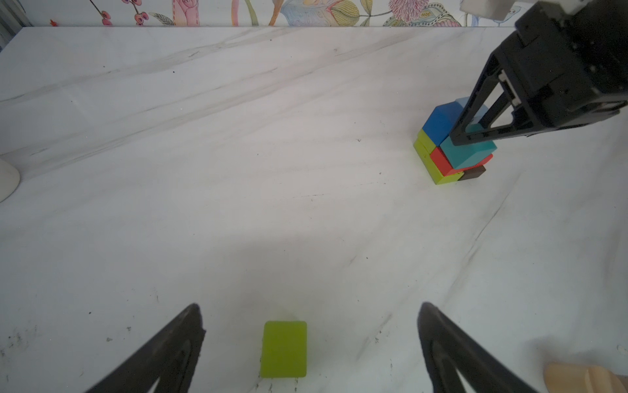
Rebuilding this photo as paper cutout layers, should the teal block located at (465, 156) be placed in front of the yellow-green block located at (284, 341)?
no

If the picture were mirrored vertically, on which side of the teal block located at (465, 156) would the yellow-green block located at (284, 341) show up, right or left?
left

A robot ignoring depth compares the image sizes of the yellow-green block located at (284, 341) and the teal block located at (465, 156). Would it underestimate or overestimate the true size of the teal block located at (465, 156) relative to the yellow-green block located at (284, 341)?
underestimate

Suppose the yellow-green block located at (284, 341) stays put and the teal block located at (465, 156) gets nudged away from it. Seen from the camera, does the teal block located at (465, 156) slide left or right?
right

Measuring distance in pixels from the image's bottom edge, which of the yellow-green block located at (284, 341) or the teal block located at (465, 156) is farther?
the teal block

